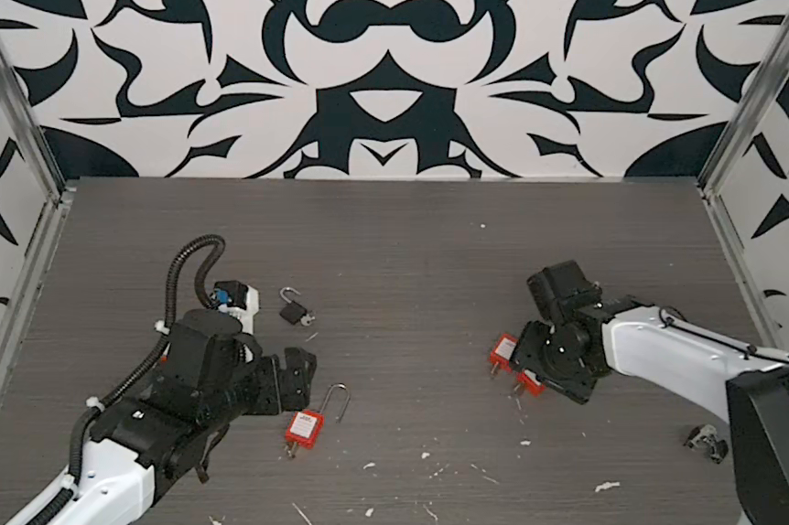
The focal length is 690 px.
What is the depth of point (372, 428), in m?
0.948
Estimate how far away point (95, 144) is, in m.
1.235
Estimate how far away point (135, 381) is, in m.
0.632
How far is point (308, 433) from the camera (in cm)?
91.9
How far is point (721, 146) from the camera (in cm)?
121.7
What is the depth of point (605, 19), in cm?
105.1
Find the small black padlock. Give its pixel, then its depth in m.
(293, 311), 1.066 m
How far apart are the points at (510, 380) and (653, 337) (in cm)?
36.6
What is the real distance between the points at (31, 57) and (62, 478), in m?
0.794
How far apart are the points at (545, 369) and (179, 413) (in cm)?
46.3
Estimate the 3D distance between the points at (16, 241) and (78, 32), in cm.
37.2
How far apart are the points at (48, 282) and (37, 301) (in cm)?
3.4
